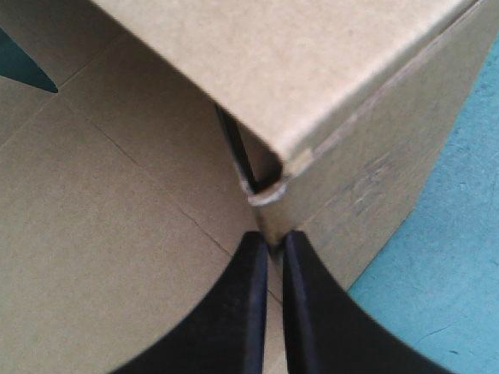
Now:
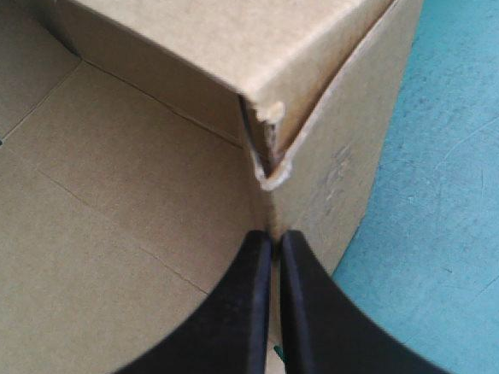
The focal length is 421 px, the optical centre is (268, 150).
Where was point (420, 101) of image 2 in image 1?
[482, 86]
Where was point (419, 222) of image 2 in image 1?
[469, 210]
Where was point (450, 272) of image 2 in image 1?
[497, 265]
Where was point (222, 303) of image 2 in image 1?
on the gripper
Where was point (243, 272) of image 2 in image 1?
on the gripper
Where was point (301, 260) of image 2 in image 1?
on the gripper
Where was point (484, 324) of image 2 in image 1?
out of view
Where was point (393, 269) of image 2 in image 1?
[437, 255]
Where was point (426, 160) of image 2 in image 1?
[483, 148]
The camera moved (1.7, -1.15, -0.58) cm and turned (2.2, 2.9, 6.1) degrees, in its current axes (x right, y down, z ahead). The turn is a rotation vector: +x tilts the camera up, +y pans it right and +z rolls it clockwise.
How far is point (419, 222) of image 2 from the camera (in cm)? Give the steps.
Match in image 1: (469, 210)
Lens distortion: small
With the camera's turn undone = (469, 210) rotated by (-2.2, -2.9, -6.1) degrees = (450, 205)
Disparity in x = 450 - 419 = 31 px
Pixels from centre = 450 - 268 = 182 px
Depth = (focal length * move right - pixels from centre * move ahead) / disparity = (421 * 1.7 - 182 * (-0.58)) / 31 = (715.7 - (-105.56)) / 31 = 821.26 / 31 = 26.5 cm
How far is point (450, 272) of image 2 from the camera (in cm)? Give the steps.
Match in image 1: (497, 265)
Lens distortion: small
With the camera's turn undone = (497, 265) rotated by (-2.2, -2.9, -6.1) degrees = (484, 256)
Disparity in x = 484 - 450 = 34 px
Pixels from centre = 484 - 268 = 216 px
Depth = (focal length * move right - pixels from centre * move ahead) / disparity = (421 * 1.7 - 216 * (-0.58)) / 34 = (715.7 - (-125.28)) / 34 = 840.98 / 34 = 24.7 cm
